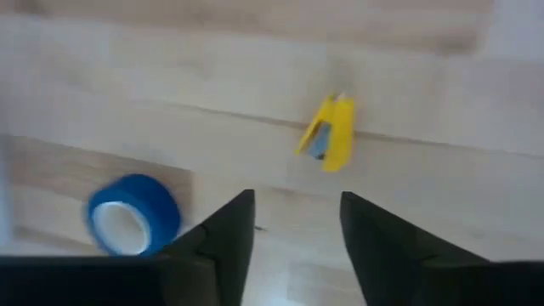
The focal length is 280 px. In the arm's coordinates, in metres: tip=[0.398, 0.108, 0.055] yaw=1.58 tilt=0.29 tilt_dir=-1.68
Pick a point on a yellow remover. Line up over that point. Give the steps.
Yellow remover: at (329, 133)
Going straight down, the gripper lands at: (319, 156)
Error right in the picture ≈ 0.005 m
Error up in the picture ≈ 0.015 m
Picture right, in the arm's axes = (cos(yaw), sin(yaw)) = (cos(1.58), sin(1.58)) = (-0.009, 1.000)
Picture up, in the arm's axes = (-sin(yaw), cos(yaw)) = (-1.000, -0.009)
Move = error right × picture right + error up × picture up = 0.005 × (-0.009, 1.000) + 0.015 × (-1.000, -0.009) = (-0.015, 0.005) m
Target = tip + move = (0.398, 0.108) + (-0.015, 0.005) = (0.383, 0.113) m
Length of the move = √((-0.015)² + 0.005²) = 0.016 m
Lined up to begin with (within 0.02 m)? 0.016 < 0.02, so yes
